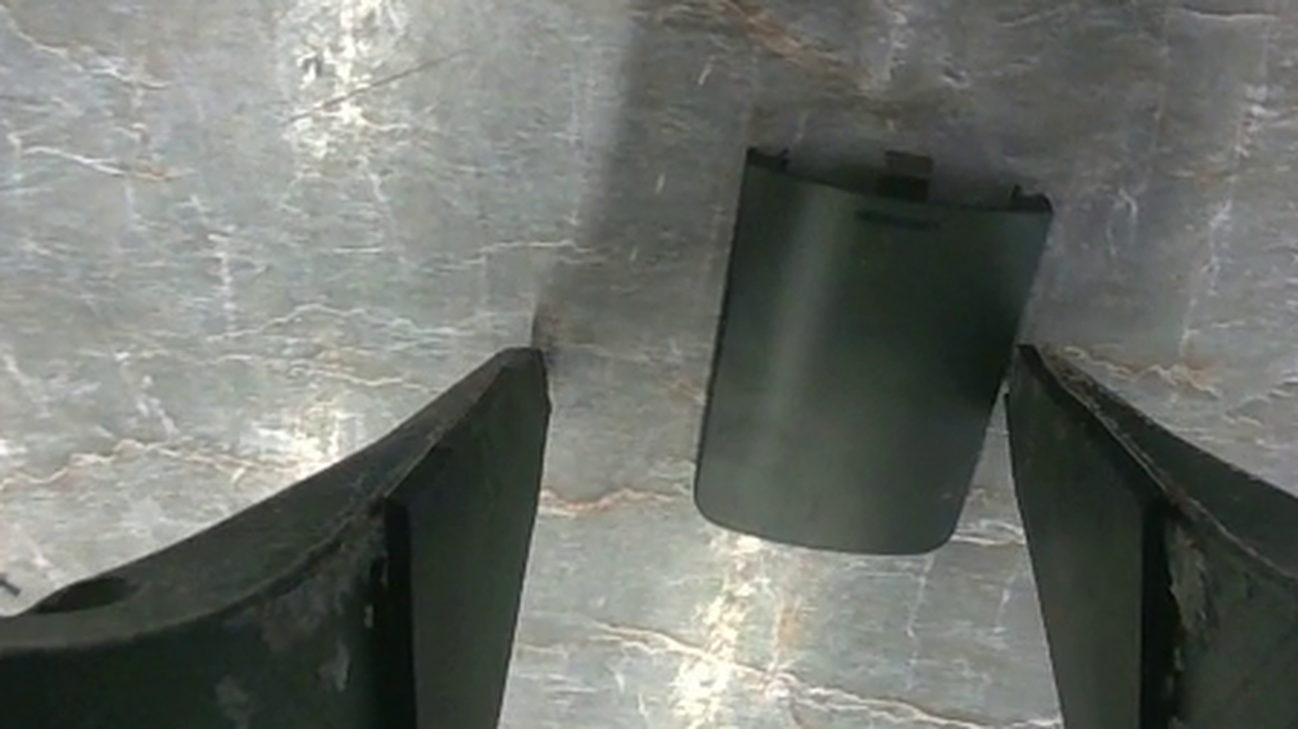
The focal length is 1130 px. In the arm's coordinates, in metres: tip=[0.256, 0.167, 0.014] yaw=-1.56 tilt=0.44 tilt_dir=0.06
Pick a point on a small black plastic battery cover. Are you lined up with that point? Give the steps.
Small black plastic battery cover: at (874, 302)
Going straight down, the gripper lands at: (772, 371)
Offset right in the picture ≈ 0.013 m
Offset up in the picture ≈ 0.012 m
Picture right, in the arm's axes = (cos(yaw), sin(yaw)) = (cos(-1.56), sin(-1.56)) = (0.011, -1.000)
Picture up, in the arm's axes = (-sin(yaw), cos(yaw)) = (1.000, 0.011)
Move = offset right × picture right + offset up × picture up = 0.013 × (0.011, -1.000) + 0.012 × (1.000, 0.011) = (0.012, -0.013) m
Goal = tip + move = (0.256, 0.167) + (0.012, -0.013) = (0.268, 0.154) m
Distance to move = √(0.012² + (-0.013)²) = 0.018 m
Lined up (within 0.02 m)? 0.018 < 0.02, so yes
